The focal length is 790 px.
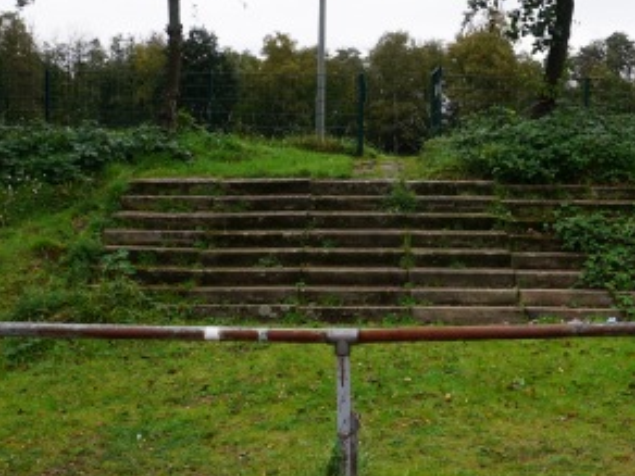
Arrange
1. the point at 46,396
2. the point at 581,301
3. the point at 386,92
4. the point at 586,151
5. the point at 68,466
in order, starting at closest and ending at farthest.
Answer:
1. the point at 68,466
2. the point at 46,396
3. the point at 581,301
4. the point at 586,151
5. the point at 386,92

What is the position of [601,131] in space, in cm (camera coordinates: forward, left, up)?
(1086, -407, 153)

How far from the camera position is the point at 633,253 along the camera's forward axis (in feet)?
28.6

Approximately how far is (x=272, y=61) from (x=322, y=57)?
32281 millimetres

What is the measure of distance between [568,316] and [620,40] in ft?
179

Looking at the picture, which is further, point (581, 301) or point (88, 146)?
point (88, 146)

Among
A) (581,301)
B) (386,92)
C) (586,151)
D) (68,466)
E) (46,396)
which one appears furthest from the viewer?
(386,92)

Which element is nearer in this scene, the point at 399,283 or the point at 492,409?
the point at 492,409

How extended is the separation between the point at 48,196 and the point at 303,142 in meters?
5.70

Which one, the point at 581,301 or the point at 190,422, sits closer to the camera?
the point at 190,422

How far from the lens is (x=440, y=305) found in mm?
8321

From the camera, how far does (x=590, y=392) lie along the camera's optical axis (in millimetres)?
5858

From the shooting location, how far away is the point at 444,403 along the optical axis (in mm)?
5731

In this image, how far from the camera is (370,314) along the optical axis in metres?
8.22

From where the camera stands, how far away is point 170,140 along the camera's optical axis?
12408mm

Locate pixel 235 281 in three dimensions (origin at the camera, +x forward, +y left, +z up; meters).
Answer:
(8.92, 0.88, -0.47)

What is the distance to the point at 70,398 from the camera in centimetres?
622

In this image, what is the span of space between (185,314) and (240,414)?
2.84 metres

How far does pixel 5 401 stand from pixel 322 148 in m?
9.60

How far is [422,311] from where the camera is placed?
8151 mm

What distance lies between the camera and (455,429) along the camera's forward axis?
5178 millimetres

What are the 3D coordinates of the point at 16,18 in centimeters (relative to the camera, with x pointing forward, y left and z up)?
(4435, 1625, 1203)

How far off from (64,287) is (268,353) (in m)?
2.81
